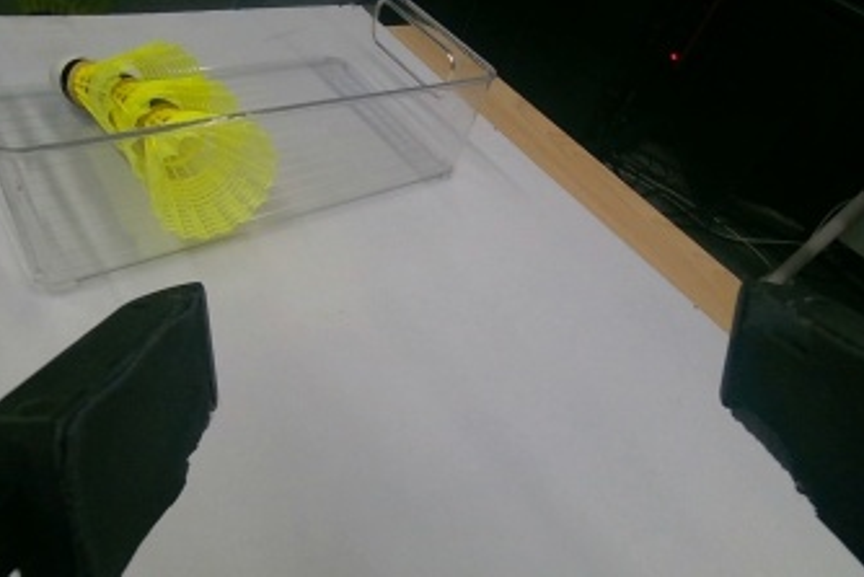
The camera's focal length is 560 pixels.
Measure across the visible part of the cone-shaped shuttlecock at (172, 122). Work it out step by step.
Real size ≈ 10.5 cm
Edges: (123, 55), (244, 220)
Size in pixels = sqrt((244 - 123)^2 + (220 - 55)^2) = 205 px
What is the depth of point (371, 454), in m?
0.237
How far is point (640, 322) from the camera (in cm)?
34.1
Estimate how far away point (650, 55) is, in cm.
161.4
